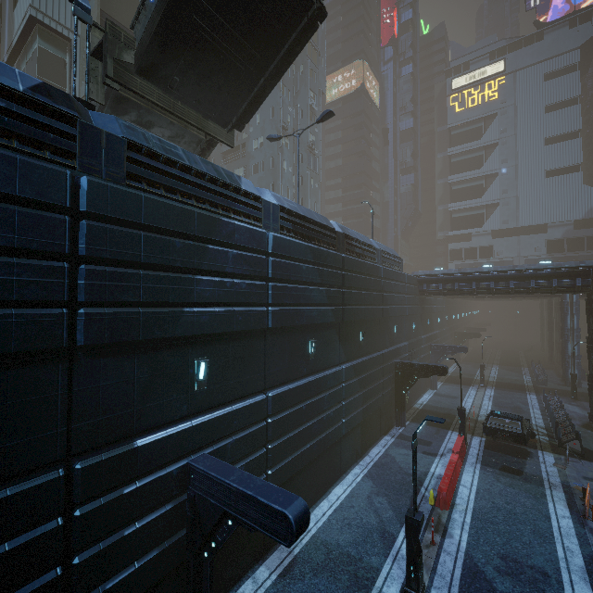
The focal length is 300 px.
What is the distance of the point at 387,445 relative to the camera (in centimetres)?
1945

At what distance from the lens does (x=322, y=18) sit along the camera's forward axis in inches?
467

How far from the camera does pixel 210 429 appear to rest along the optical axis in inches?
344

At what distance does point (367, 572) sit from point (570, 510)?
10.3 meters

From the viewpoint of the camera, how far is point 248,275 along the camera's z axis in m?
10.1

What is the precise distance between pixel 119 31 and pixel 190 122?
10.9 feet

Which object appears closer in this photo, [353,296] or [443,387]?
[353,296]

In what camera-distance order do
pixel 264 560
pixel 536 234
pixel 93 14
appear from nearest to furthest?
1. pixel 264 560
2. pixel 93 14
3. pixel 536 234

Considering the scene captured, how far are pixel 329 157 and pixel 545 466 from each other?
59482mm

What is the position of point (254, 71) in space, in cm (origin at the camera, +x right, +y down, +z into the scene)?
(-174, -927, 1223)

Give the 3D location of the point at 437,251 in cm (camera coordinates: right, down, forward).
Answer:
(3708, -1179, 7781)

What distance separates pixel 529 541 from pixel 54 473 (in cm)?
1613

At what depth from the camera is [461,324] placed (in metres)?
54.8

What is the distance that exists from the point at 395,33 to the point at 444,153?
28168mm

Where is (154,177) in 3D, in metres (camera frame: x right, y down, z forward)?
(-3.79, -3.18, 7.91)

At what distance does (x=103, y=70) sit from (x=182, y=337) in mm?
9456

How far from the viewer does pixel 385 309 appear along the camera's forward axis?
69.7ft

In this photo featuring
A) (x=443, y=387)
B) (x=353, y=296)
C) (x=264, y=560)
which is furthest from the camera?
(x=443, y=387)

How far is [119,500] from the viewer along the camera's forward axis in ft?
21.9

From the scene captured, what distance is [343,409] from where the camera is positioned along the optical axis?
15750 mm

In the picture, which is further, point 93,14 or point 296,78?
point 296,78

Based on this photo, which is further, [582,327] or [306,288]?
[582,327]

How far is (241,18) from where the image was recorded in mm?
10508
